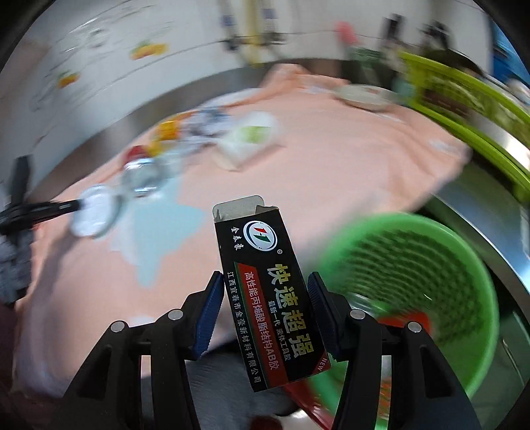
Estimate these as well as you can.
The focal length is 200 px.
What does the black box measure across?
About 4.2 cm.
distance the green basket at column 427, row 232 and the black box at column 270, row 298
About 25.0 cm.
